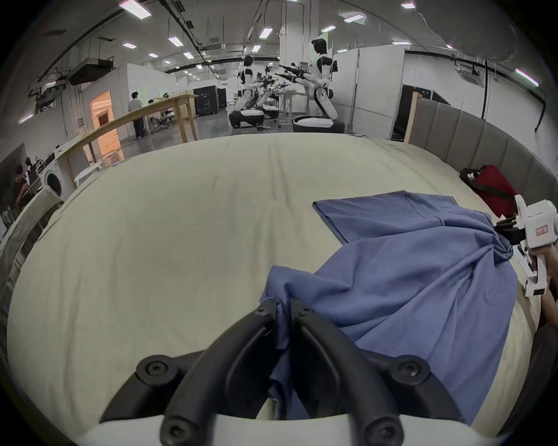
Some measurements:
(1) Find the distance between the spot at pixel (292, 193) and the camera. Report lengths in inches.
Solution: 11.5 in
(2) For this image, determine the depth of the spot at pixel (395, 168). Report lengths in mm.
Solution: 436 mm
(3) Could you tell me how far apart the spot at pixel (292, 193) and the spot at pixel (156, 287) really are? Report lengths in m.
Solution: 0.246 m
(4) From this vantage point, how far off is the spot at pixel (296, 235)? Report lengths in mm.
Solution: 215 mm
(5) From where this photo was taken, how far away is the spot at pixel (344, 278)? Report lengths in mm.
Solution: 156 mm
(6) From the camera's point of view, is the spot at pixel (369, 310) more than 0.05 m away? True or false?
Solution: true
